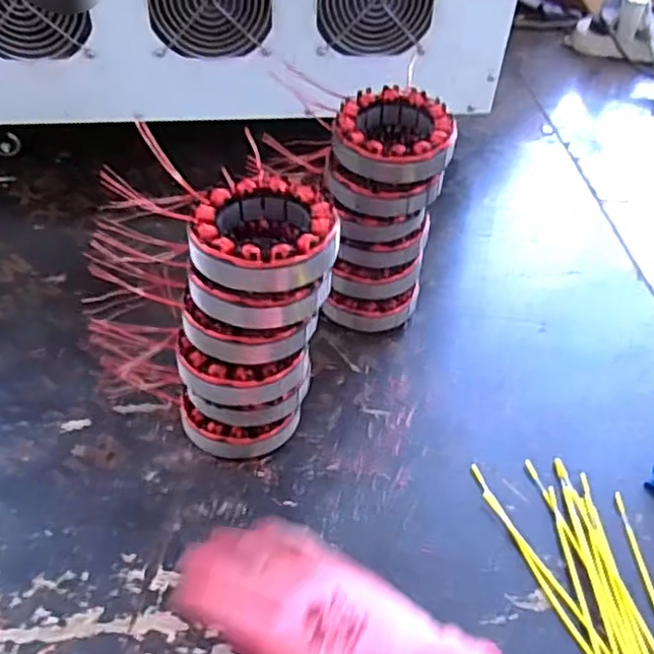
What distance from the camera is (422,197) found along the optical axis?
502mm

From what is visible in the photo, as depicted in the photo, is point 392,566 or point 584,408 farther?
point 584,408

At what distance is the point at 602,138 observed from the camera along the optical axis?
855 mm

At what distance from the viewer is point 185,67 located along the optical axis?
2.246ft

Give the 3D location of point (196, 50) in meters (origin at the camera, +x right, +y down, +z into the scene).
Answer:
(-0.128, -0.272, 0.670)

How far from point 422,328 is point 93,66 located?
0.412 meters

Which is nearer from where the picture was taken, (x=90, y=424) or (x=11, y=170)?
(x=90, y=424)

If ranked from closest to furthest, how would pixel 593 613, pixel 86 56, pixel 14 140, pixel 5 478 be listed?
pixel 593 613 < pixel 5 478 < pixel 86 56 < pixel 14 140

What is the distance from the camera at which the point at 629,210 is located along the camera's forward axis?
2.397 ft

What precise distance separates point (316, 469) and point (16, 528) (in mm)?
204

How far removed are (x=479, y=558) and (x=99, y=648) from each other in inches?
9.58

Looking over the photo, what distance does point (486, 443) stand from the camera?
517mm

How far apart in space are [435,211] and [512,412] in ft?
0.885

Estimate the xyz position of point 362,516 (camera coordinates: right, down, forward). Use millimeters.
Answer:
(24, 130, 469)

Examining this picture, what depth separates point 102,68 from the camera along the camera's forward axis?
67.4 cm

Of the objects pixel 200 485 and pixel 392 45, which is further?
pixel 392 45

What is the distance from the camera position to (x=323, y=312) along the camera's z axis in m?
0.606

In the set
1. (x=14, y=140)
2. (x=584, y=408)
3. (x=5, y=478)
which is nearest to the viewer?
(x=5, y=478)

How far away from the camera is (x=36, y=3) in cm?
61.8

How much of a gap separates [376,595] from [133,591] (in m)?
0.152

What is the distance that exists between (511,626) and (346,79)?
1.774 feet

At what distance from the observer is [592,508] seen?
480mm

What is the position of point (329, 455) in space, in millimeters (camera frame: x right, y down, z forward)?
(2, 95, 505)
